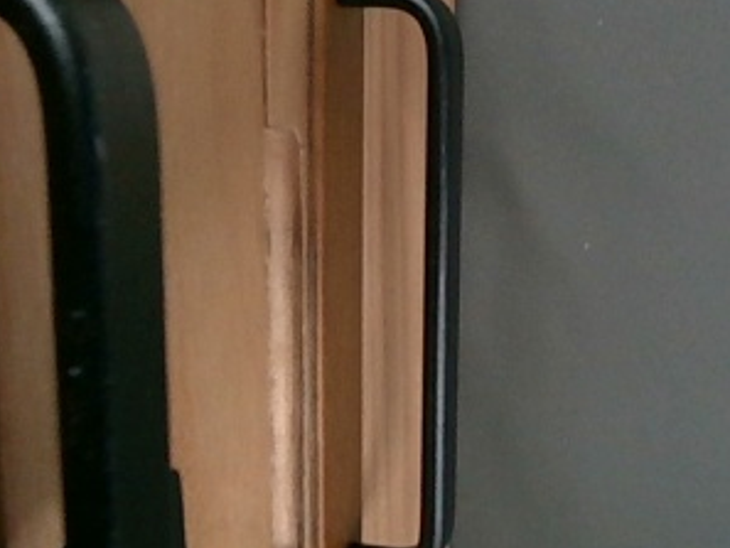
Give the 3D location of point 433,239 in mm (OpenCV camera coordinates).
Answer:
(18, -9, 249)

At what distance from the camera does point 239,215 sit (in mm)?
208

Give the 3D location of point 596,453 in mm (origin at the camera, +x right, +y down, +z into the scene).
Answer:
(96, 75, 395)

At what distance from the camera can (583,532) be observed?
1.330ft

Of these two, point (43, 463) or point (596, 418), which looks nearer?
point (43, 463)

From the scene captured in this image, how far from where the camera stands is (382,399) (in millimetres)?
304

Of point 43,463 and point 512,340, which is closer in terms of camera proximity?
point 43,463

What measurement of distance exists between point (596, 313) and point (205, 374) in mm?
219

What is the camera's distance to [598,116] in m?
0.360

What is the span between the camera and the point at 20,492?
14.8 centimetres

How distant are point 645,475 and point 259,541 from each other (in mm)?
212

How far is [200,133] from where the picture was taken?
0.619ft

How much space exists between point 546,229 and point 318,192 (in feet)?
0.523

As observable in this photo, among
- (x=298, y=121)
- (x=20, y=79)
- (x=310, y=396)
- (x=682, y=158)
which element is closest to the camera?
(x=20, y=79)

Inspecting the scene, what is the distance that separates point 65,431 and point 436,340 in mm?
157

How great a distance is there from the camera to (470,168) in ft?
1.259

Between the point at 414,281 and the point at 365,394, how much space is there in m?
0.053

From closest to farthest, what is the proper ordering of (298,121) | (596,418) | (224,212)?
(224,212)
(298,121)
(596,418)

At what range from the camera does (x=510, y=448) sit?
408mm

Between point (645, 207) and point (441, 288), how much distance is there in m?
0.145

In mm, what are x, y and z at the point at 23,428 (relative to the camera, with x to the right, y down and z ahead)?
(-48, 22, 147)

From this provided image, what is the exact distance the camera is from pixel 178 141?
0.182 metres
